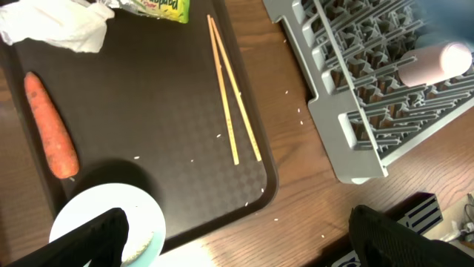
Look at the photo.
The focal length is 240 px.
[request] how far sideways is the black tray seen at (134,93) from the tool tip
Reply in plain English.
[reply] Relative to the jaws, the side-to-side position of the black tray seen at (134,93) is 14.7cm left.
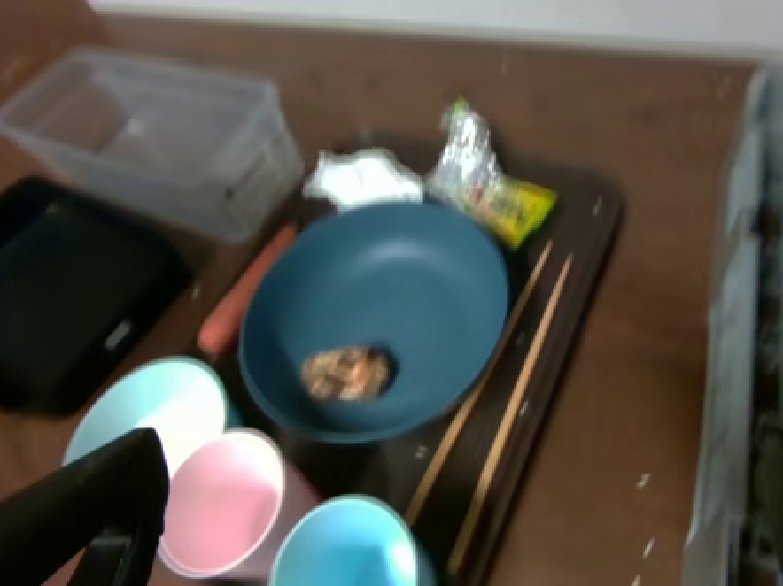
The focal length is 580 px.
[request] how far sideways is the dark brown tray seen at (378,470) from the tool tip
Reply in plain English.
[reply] Relative to the jaws, the side-to-side position of the dark brown tray seen at (378,470) is 6.2cm left.
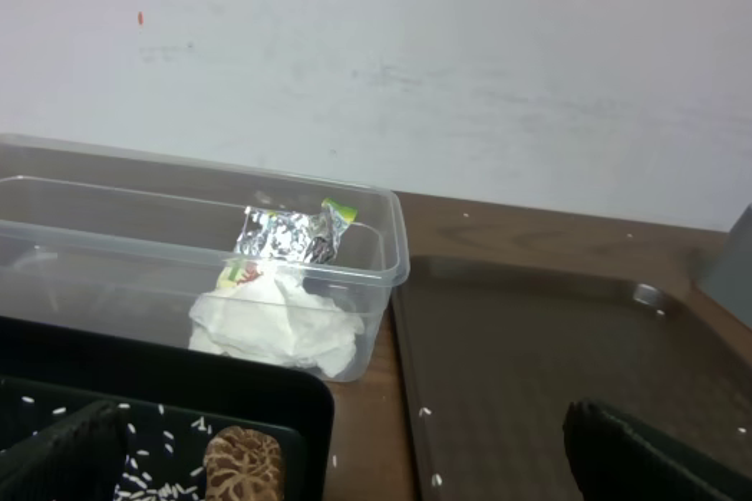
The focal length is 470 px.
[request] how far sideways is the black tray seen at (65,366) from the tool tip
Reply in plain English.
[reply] Relative to the jaws, the side-to-side position of the black tray seen at (65,366) is 16.9cm left.
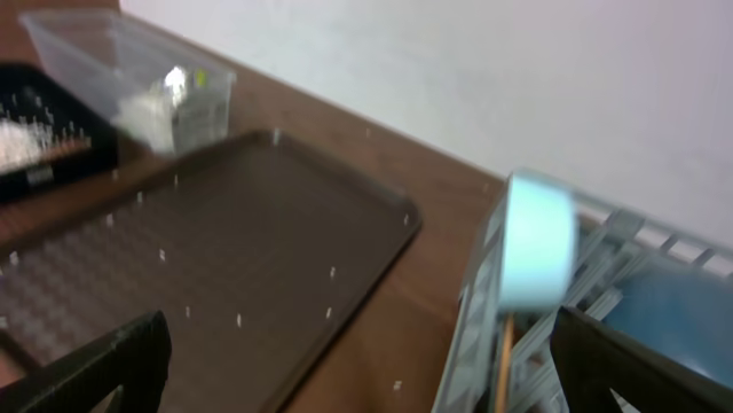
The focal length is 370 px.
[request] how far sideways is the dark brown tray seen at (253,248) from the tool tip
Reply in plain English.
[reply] Relative to the jaws, the side-to-side position of the dark brown tray seen at (253,248) is 12.3cm left.
